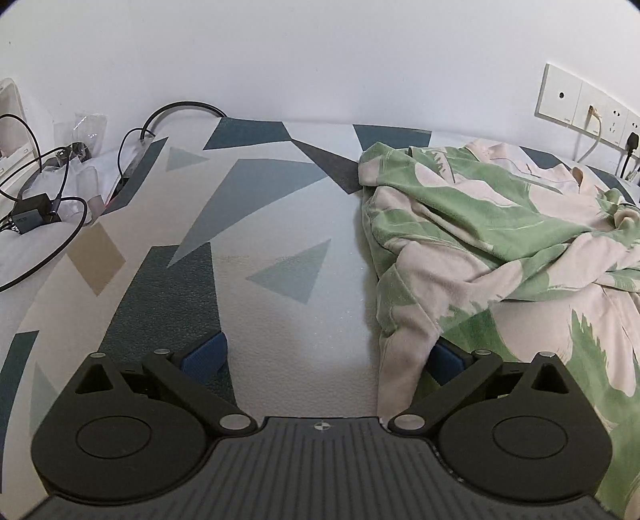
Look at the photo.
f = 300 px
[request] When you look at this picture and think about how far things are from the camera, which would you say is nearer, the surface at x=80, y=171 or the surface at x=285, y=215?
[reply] surface at x=285, y=215
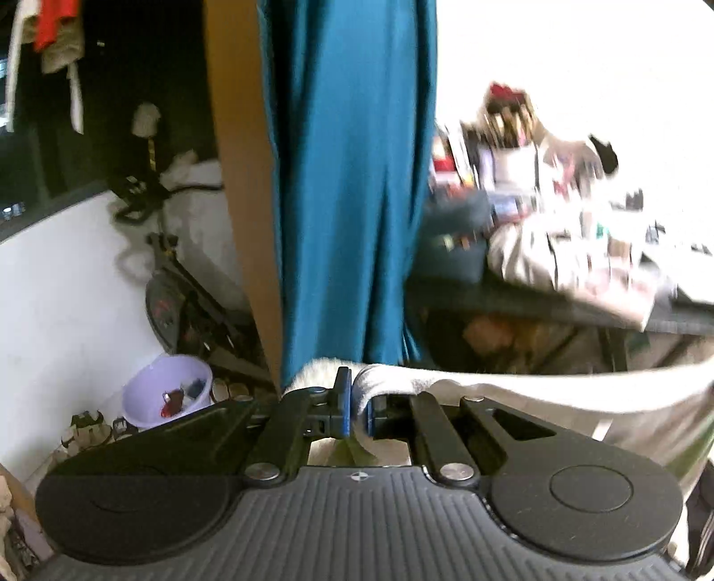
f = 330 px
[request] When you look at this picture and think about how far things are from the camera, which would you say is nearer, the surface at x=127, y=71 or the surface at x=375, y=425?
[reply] surface at x=375, y=425
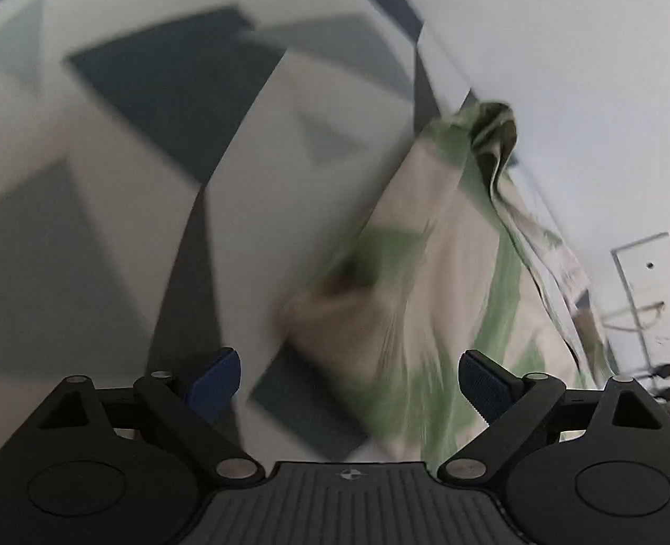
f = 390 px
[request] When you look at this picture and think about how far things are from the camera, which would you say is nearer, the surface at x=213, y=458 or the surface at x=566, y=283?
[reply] surface at x=213, y=458
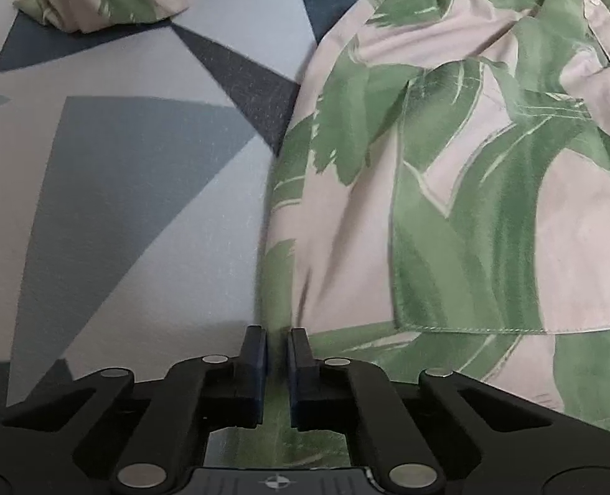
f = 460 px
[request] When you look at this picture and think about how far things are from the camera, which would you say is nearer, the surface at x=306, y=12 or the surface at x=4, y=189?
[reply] surface at x=4, y=189
